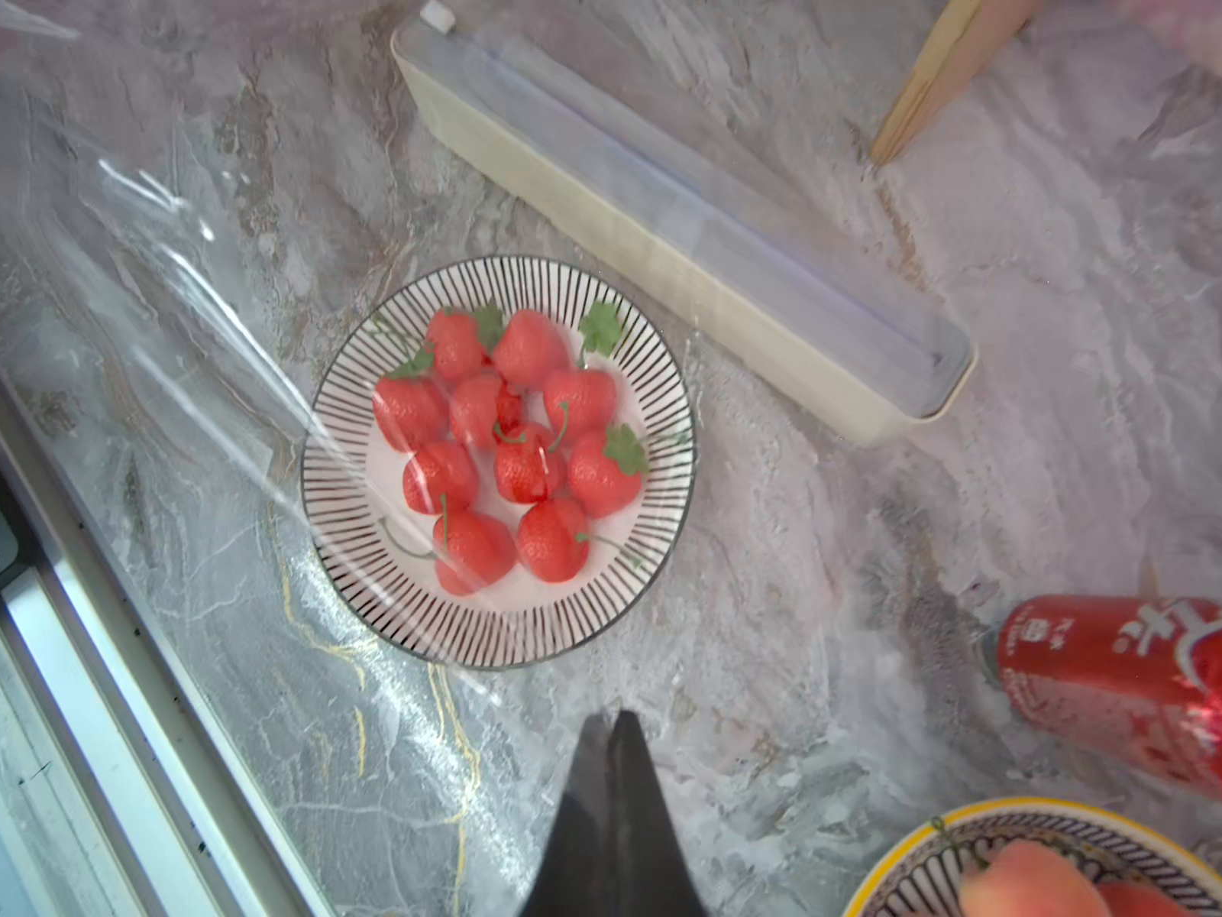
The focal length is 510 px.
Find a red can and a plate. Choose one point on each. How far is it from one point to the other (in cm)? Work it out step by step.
Red can: at (1191, 685), depth ~ 17.1 cm
Plate: at (524, 619), depth ~ 26.3 cm
Offset in the image plane ~ 23.7 cm
Depth offset = 26.3 - 17.1 = 9.2 cm
Distance = sqrt(offset in the image plane**2 + depth offset**2) = sqrt(23.7**2 + 9.2**2) = 25.4 cm
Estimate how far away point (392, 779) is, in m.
0.27
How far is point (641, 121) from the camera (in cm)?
27.9
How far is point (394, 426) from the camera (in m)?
0.27
